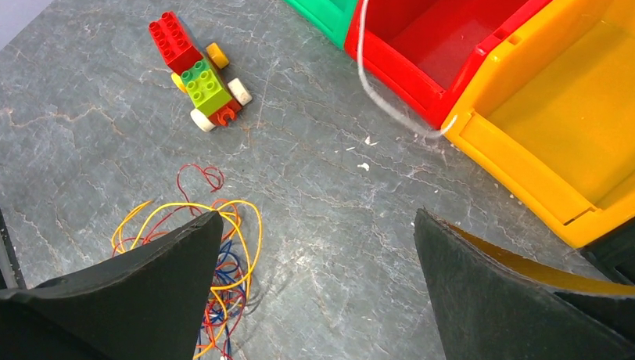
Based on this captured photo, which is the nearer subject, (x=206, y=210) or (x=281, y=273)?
(x=281, y=273)

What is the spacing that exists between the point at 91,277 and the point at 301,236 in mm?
225

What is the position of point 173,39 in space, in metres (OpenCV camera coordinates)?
(-0.142, -0.139, 0.333)

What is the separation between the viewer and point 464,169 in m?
0.275

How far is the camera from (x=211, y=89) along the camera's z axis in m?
0.317

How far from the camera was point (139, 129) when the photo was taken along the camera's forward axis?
0.401 meters

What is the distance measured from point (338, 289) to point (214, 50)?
28.3 centimetres

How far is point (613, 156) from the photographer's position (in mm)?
244

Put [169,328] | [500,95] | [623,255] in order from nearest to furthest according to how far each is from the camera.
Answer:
[169,328] → [623,255] → [500,95]

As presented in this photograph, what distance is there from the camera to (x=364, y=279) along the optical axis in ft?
0.889

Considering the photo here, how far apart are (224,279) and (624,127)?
0.340 m

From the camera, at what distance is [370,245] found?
0.278 m

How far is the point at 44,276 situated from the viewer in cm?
37.2

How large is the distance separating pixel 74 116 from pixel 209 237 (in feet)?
1.418

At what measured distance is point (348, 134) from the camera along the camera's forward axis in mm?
317

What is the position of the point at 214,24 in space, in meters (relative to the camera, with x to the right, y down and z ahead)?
(-0.129, -0.195, 0.422)

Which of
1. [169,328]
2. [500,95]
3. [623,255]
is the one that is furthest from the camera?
[500,95]

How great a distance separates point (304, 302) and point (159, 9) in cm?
43.8

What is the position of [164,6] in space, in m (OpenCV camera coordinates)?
(-0.212, -0.240, 0.465)

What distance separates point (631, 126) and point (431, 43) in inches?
6.64

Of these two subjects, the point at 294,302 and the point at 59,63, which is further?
the point at 59,63

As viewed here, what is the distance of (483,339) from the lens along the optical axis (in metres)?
0.087
